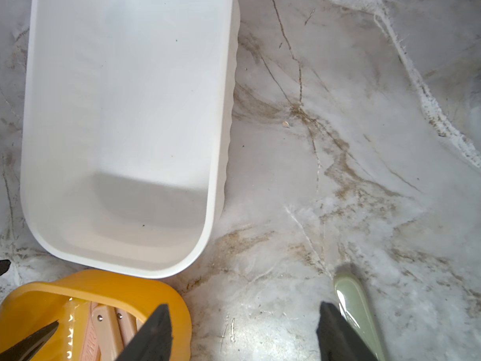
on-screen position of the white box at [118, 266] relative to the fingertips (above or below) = above
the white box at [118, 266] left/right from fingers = left: 96 millimeters
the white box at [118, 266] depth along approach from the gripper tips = 82 millimeters
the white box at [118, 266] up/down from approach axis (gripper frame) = down: 61 millimeters
